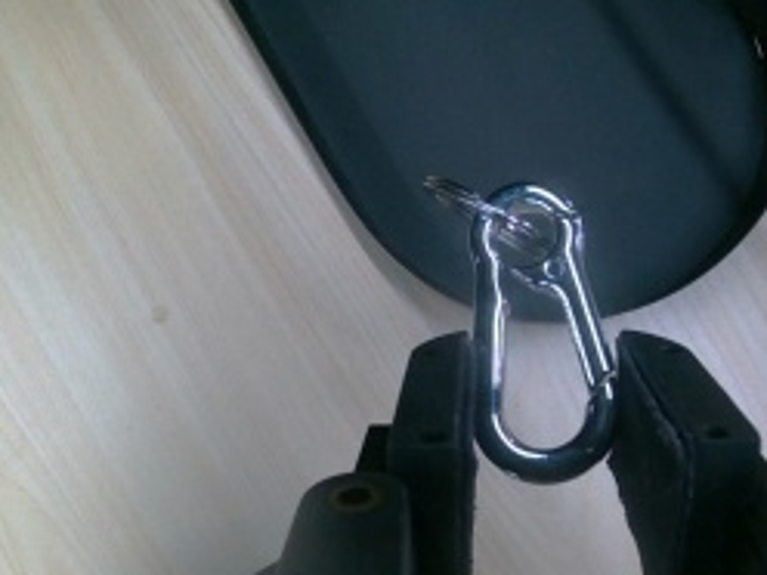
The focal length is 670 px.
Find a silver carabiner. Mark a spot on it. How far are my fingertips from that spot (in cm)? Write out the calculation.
Where the fingertips would meet: pixel (537, 388), depth ~ 11.2 cm
Silver carabiner: pixel (524, 251), depth ~ 11.4 cm
Ahead = object depth - fingertip depth = 11.4 - 11.2 = 0.2 cm
Right of the fingertips ~ -0.2 cm
Down from the fingertips ~ -2.3 cm
Distance = sqrt(ahead**2 + right**2 + down**2) = sqrt(0.2**2 + (-0.2)**2 + (-2.3)**2) = 2.3 cm
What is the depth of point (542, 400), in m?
0.237
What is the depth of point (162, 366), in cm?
23.8
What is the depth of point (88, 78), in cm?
24.3
